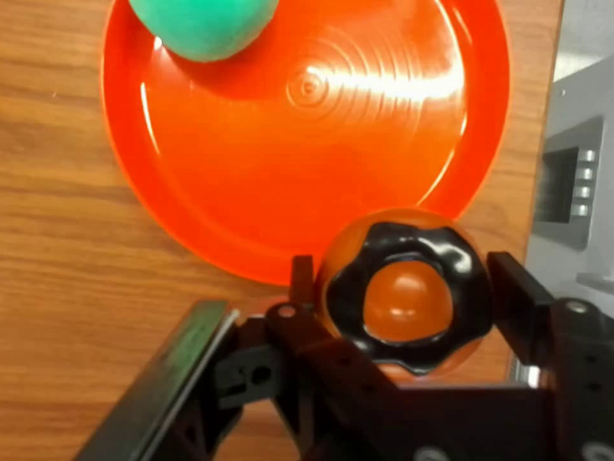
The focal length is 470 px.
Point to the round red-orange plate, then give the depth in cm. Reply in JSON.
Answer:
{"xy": [270, 172], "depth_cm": 24.0}

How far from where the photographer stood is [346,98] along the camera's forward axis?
238mm

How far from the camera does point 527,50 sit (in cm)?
23.9

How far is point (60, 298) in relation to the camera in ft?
0.798

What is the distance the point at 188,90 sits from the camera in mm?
234

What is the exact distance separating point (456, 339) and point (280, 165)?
129mm

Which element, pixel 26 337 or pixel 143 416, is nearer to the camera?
pixel 143 416

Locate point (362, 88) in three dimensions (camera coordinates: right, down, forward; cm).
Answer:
(2.8, -7.2, 23.7)

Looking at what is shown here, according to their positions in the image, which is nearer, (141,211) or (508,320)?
(508,320)

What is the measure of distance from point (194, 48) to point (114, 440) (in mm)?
164

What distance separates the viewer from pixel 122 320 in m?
0.245

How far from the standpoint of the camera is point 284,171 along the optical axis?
0.240 m

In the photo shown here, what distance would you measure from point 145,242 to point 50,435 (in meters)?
0.111

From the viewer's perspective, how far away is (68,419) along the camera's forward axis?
24.6 cm

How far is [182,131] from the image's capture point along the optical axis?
23.5 centimetres

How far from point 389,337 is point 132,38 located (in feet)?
0.593

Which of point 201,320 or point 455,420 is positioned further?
point 201,320

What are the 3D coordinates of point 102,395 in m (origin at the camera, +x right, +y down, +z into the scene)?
(-0.106, 0.085, 0.246)
